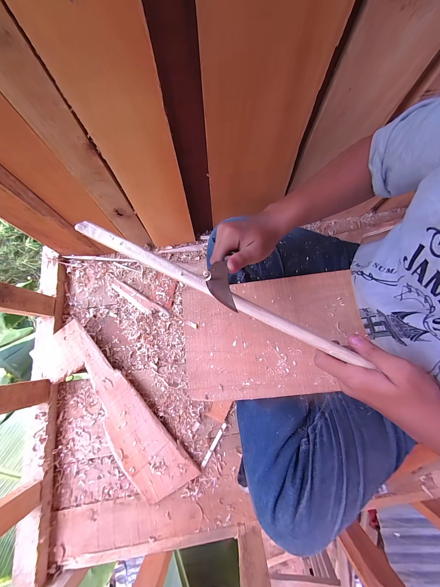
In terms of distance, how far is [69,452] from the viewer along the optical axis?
514 mm

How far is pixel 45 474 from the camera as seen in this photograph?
477 millimetres

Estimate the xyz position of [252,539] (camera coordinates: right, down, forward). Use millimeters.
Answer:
(67, 505, 452)

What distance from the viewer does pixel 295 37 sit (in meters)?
0.245

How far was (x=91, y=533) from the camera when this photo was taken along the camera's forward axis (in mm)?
473

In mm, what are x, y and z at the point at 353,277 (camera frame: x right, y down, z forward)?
(226, -26, 371)

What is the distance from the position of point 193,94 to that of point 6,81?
0.213 m

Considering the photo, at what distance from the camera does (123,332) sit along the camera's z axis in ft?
1.932

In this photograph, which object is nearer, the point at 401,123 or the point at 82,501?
the point at 401,123

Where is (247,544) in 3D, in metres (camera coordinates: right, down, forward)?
(0.056, 0.507, 0.444)

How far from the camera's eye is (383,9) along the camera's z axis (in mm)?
241

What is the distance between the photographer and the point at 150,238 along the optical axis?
2.005ft

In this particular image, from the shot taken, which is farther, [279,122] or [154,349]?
[154,349]

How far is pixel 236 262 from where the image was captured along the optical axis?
26.1 cm

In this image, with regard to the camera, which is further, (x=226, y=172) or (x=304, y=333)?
(x=226, y=172)

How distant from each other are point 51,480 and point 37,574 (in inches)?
5.88

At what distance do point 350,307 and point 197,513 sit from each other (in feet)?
1.807

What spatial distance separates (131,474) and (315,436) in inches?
16.35

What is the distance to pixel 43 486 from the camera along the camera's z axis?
0.471 m

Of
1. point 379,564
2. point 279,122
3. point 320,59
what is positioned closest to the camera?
point 320,59

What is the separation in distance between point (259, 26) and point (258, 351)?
15.93 inches

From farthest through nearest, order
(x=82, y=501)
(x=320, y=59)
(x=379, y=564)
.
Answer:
(x=82, y=501) > (x=379, y=564) > (x=320, y=59)

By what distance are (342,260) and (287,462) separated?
1.227ft
